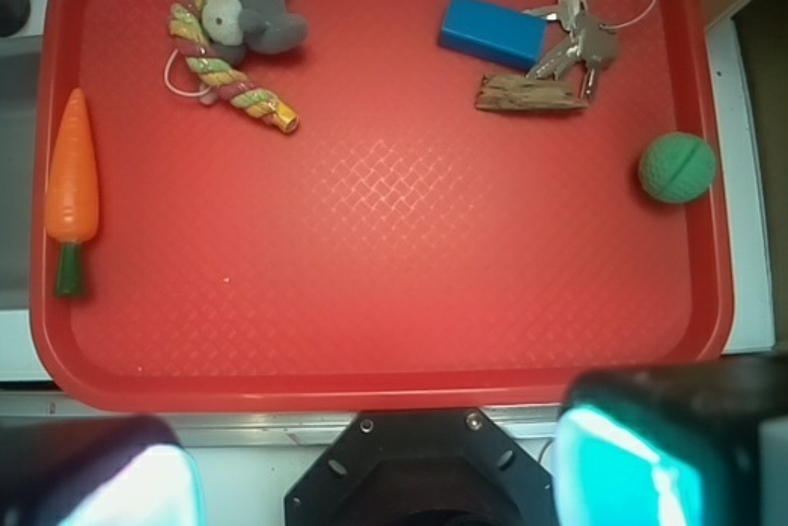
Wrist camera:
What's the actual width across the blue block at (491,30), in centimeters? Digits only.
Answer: 3.5
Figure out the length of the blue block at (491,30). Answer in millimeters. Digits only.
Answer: 64
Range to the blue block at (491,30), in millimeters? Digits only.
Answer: 302
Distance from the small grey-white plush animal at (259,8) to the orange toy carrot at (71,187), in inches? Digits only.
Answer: 6.0
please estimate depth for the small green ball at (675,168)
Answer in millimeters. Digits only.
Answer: 287
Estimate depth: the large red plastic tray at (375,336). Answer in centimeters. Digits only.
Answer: 29.5
